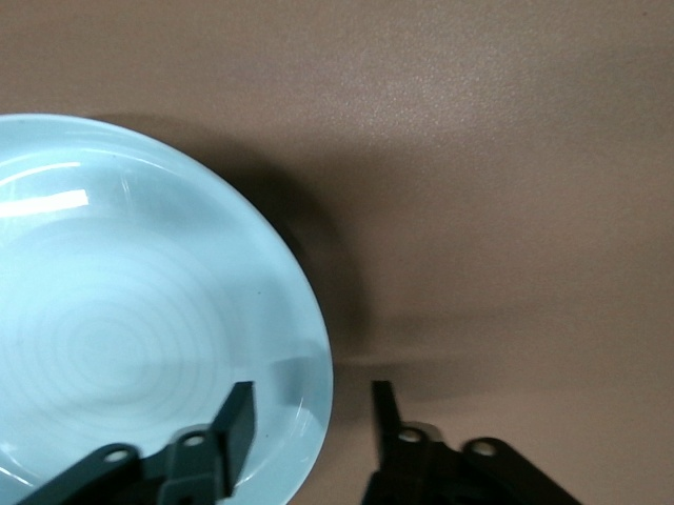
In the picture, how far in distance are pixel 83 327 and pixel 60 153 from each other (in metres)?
0.07

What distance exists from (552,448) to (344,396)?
3.64 inches

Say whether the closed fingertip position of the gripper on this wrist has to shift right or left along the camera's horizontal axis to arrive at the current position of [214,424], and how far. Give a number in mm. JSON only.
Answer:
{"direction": "left", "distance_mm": 28}

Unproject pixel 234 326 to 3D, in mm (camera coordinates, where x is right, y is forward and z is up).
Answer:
(-41, 160, -29)

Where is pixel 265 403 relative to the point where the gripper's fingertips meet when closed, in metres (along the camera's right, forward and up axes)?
(-0.020, 0.004, -0.002)

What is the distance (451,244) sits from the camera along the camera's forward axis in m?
0.15

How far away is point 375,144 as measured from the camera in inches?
5.64

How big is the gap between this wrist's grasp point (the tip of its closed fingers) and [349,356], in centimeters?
2.4

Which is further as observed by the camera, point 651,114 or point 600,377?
point 600,377

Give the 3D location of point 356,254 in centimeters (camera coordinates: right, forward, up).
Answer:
(0.6, 15.4, 0.0)

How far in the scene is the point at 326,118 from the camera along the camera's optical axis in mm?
141

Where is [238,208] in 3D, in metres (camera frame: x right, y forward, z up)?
(-0.035, 0.141, 0.016)

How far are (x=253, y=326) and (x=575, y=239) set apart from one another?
0.414ft

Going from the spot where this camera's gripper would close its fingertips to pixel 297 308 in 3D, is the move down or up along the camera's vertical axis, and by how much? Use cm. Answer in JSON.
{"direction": "up", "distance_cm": 3.9}

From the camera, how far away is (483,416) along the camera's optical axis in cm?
17.0

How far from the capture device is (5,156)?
13.8 centimetres

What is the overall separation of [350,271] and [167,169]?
74mm

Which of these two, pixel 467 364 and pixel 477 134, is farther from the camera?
pixel 467 364

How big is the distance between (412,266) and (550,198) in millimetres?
55

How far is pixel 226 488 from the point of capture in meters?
0.12

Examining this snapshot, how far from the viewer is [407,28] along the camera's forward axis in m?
0.13

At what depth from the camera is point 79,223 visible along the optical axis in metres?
0.15

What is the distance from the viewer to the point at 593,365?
0.16 meters

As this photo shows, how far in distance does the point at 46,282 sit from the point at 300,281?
100 mm
